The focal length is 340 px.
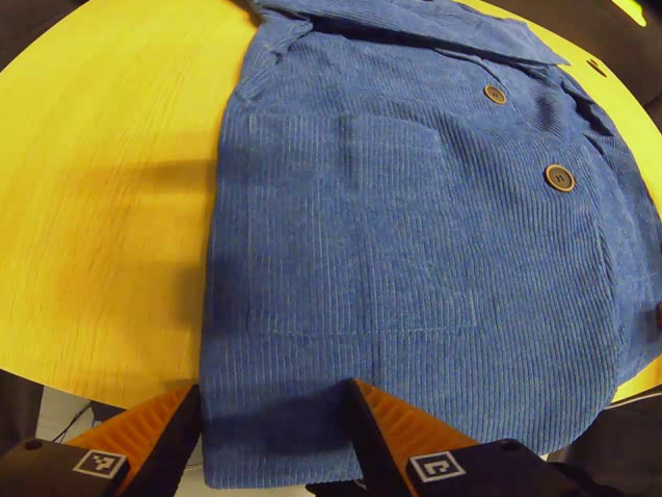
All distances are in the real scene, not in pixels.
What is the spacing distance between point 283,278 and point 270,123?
0.109 meters

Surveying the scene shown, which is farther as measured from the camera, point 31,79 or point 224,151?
point 31,79

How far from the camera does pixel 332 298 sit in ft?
0.491

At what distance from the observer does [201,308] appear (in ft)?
0.481

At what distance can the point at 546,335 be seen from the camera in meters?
0.150

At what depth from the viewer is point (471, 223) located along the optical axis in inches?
6.81

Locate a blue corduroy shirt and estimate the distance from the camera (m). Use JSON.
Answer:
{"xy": [411, 238], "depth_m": 0.166}

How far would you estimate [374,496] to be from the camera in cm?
7.9

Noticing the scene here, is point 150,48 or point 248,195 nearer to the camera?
point 248,195

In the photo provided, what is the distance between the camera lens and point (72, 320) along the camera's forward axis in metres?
0.136

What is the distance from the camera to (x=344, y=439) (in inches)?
5.00

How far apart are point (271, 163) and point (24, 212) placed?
0.591 ft

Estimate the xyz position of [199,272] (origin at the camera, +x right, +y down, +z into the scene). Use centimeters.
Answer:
(-6.4, 1.3, 15.3)

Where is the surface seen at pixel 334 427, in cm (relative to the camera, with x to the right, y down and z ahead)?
(0.4, 8.9, 12.8)

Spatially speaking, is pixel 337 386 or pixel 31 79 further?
pixel 31 79

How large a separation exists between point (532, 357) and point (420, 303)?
0.245ft

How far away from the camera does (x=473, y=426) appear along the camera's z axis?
0.130 m

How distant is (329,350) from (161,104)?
0.218m

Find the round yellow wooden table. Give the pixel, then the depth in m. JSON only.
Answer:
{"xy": [68, 207], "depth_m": 0.162}
